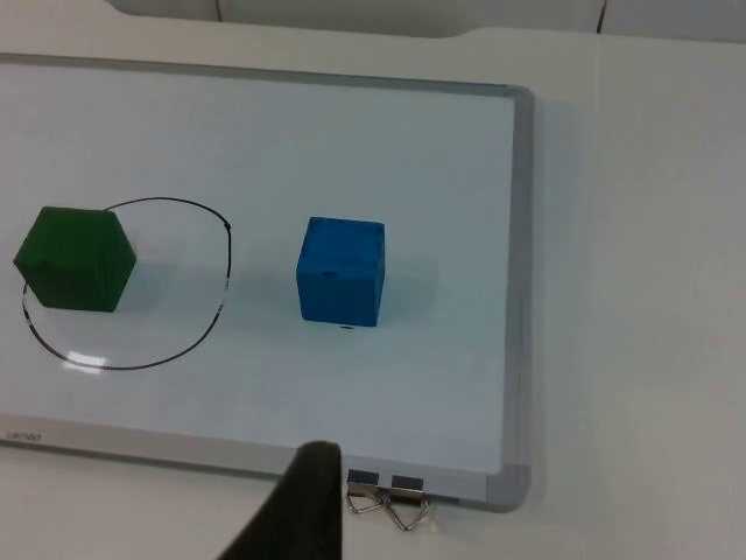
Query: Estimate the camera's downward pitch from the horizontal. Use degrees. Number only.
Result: 49
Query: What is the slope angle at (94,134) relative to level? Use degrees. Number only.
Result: 0
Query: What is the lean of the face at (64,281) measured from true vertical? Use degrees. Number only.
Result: 5
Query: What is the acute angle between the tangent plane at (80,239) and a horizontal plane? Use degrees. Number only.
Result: 1
